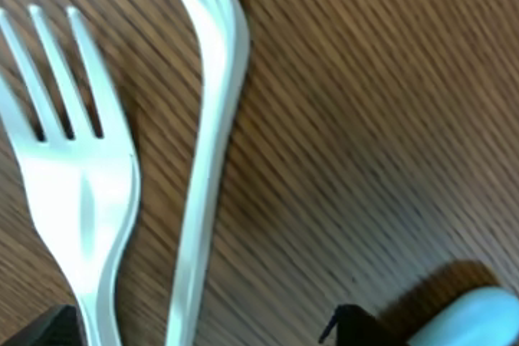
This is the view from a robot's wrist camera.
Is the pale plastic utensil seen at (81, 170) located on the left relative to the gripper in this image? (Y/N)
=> Y
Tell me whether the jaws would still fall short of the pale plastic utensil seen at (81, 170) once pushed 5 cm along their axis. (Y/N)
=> N
